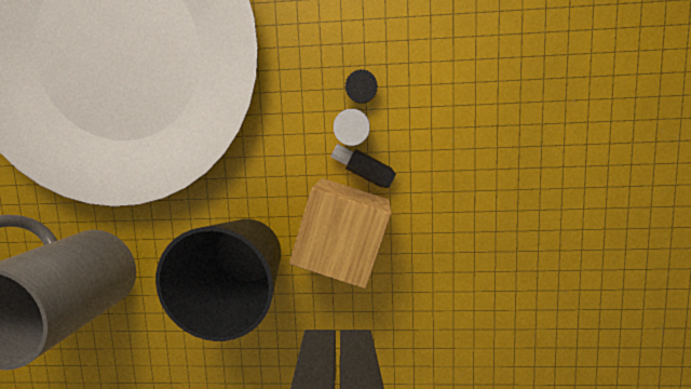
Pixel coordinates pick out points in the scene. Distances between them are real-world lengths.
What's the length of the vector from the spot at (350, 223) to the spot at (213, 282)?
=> 13.5 cm
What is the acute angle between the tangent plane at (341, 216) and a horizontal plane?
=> 0 deg
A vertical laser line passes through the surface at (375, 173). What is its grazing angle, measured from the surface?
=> 89 deg
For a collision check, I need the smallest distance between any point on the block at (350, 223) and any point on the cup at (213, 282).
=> 1.1 cm
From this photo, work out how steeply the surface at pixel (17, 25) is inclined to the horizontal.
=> 18 deg
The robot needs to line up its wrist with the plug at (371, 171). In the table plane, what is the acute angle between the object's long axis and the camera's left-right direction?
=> 27 deg
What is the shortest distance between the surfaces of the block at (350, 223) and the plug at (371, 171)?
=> 0.9 cm
